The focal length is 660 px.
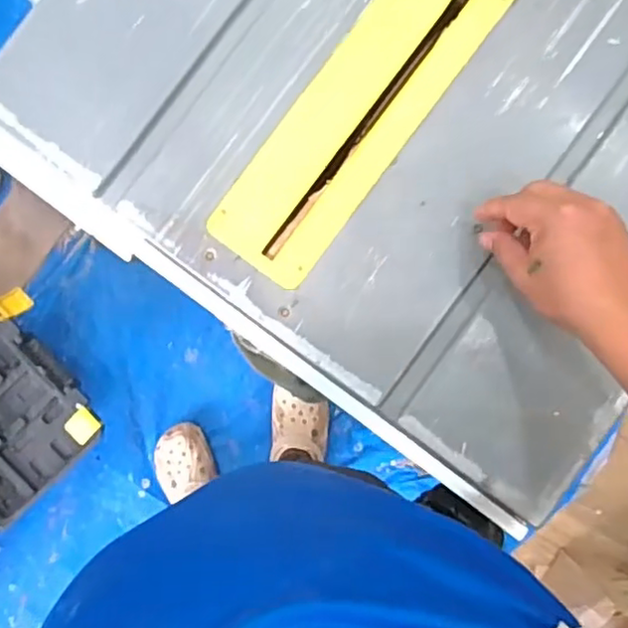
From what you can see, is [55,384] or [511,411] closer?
[511,411]

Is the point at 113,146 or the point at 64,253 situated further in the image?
the point at 64,253

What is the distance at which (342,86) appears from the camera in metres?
0.560

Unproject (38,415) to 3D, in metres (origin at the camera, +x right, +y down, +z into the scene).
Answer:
(-0.507, 0.185, 1.208)

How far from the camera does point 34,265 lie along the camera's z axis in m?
1.398

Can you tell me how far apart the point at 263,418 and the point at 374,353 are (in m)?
0.862

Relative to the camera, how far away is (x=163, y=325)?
4.570ft

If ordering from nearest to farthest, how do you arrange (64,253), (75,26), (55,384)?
1. (75,26)
2. (55,384)
3. (64,253)

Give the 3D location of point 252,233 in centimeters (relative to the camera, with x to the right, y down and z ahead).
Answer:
(-5.3, -6.9, 55.7)

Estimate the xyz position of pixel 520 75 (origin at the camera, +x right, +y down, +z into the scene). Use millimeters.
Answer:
(175, -205, 561)

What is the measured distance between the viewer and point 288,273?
21.90 inches

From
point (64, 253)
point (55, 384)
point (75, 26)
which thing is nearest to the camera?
point (75, 26)

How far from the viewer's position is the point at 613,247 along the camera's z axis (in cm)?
45.0

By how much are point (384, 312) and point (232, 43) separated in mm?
263

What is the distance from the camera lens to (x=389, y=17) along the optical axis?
1.832ft

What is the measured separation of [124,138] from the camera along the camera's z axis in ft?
1.815

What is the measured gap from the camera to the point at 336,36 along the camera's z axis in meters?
0.558

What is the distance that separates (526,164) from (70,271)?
3.513 feet

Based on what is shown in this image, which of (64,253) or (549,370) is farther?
(64,253)

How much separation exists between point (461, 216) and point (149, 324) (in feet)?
3.175

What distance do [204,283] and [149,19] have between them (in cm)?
22.7

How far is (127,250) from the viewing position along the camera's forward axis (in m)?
0.562

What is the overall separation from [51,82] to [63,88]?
0.011 metres
